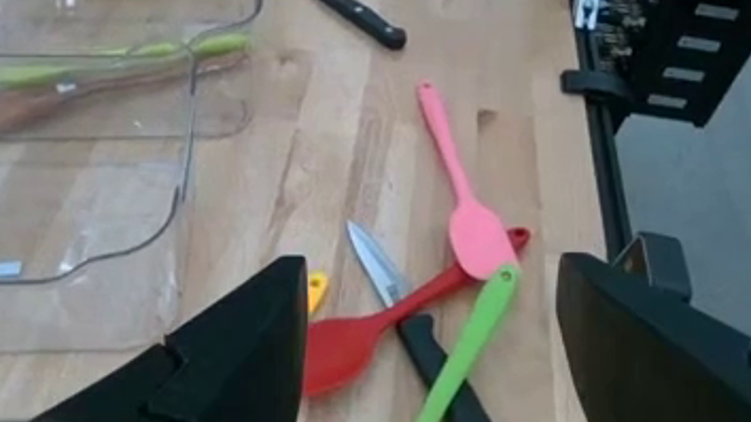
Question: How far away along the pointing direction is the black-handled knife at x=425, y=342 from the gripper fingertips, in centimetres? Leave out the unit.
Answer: 24.2

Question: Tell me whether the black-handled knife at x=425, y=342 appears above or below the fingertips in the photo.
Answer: below

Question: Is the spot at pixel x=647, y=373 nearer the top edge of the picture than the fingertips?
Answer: no

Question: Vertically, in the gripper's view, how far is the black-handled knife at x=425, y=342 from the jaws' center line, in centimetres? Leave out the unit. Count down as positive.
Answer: 18.1

